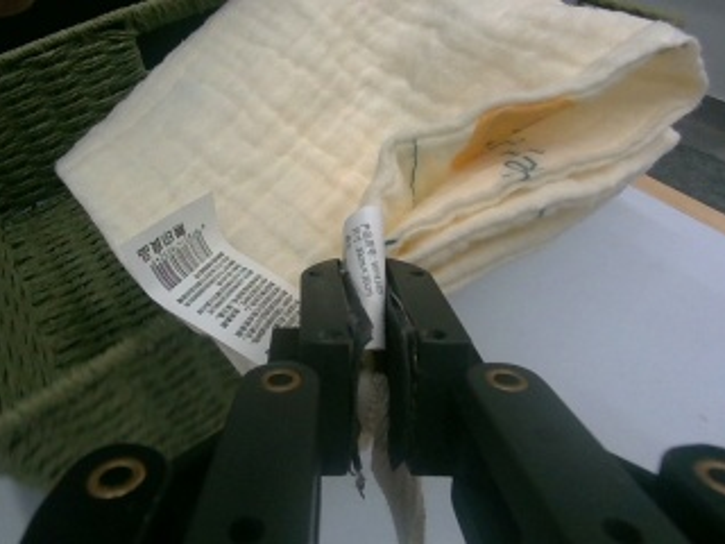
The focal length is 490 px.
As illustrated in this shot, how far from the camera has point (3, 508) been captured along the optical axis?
227mm

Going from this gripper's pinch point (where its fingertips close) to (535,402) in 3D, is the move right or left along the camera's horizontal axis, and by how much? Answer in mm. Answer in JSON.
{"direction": "right", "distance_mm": 24}

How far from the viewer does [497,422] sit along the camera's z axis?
63mm

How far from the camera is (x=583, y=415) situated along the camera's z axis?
0.26 m

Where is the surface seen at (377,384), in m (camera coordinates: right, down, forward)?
(0.002, 0.020, 0.089)

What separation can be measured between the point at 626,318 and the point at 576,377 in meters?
0.05

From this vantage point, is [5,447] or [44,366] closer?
[5,447]

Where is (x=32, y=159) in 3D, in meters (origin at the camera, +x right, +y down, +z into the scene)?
(-0.238, -0.081, 0.334)

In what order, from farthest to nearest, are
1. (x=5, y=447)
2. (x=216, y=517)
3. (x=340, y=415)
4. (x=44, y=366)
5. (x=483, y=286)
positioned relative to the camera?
(x=483, y=286)
(x=44, y=366)
(x=5, y=447)
(x=340, y=415)
(x=216, y=517)

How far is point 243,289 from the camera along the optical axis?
13.3 cm

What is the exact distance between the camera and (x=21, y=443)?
0.478 ft

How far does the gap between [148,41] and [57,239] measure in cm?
15.7

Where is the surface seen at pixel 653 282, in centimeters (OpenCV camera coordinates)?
(17.7, 0.6, 31.7)

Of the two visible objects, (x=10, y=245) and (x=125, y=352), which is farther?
(x=10, y=245)

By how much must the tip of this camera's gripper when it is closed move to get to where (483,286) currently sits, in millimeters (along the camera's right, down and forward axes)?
(76, 3, 202)

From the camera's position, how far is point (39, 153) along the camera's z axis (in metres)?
0.34

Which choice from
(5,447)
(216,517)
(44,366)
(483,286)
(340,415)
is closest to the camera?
(216,517)

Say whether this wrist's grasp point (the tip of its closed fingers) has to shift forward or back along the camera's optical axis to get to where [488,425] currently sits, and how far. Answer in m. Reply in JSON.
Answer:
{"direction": "back", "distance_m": 0.049}

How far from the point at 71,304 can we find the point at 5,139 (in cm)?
12.5

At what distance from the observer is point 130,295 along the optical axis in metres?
0.31

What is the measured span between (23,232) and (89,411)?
253mm

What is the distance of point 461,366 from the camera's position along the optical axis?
0.08 metres

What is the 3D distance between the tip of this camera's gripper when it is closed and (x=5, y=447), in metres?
0.12

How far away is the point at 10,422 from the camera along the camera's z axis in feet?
0.45

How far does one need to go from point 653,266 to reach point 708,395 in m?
0.09

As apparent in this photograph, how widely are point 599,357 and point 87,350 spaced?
29.6cm

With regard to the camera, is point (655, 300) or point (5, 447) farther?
point (655, 300)
